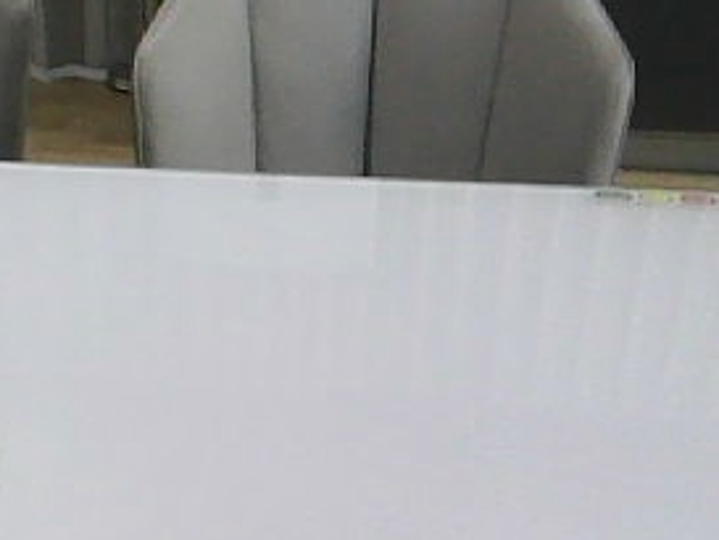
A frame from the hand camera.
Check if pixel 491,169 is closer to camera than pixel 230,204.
no
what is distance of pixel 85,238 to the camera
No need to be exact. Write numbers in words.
seventy-nine centimetres
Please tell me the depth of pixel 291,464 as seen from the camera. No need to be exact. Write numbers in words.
fifty-six centimetres
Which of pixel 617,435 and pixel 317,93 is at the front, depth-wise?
pixel 617,435
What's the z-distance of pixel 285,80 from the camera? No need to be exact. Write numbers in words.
one hundred thirty-four centimetres
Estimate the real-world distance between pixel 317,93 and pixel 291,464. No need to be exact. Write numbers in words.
eighty-four centimetres
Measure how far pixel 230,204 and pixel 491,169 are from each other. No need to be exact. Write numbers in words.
fifty-two centimetres
